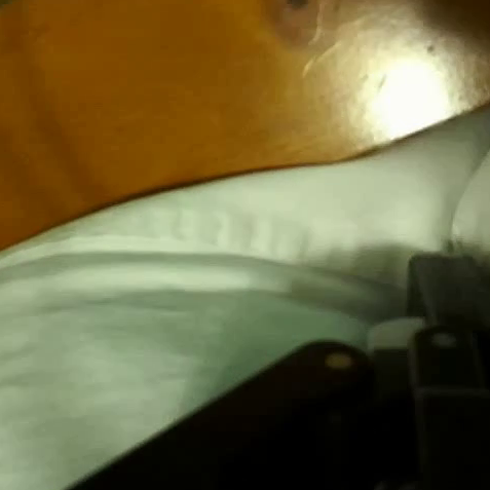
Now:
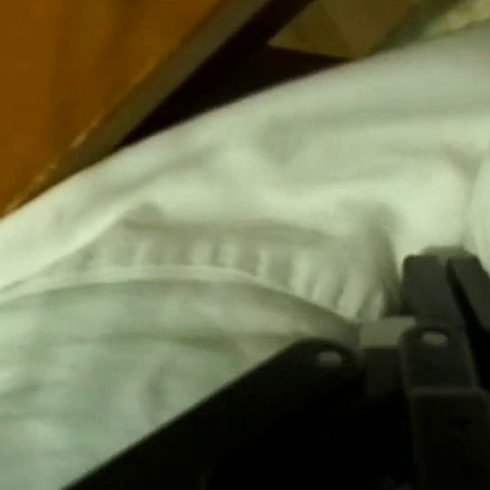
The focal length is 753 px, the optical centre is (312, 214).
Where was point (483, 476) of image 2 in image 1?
on the gripper
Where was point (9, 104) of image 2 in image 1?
[34, 197]
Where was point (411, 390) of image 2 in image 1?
on the gripper
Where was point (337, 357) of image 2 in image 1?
on the gripper
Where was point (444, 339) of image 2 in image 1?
on the gripper
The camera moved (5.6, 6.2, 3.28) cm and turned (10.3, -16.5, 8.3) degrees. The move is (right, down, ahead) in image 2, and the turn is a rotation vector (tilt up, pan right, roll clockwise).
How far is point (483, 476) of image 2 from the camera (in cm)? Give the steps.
In image 1: it moves with the camera, so can't triangulate
Depth by eye ≈ 8.7 cm
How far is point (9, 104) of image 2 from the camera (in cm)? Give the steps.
In image 1: (34, 197)
Lens distortion: small
With the camera's turn undone = (34, 197) rotated by (-10.3, 16.5, -8.3) degrees = (270, 354)
Disparity in x = 270 − 9 = 261 px
Pixels from centre = 270 − 312 = -42 px
Depth = (focal length × move right − pixels from centre × move ahead) / disparity = (753 × 5.6 − (-42) × 3.28) / 261 = (4216.8 − (-137.76)) / 261 = 4354.56 / 261 = 16.7 cm
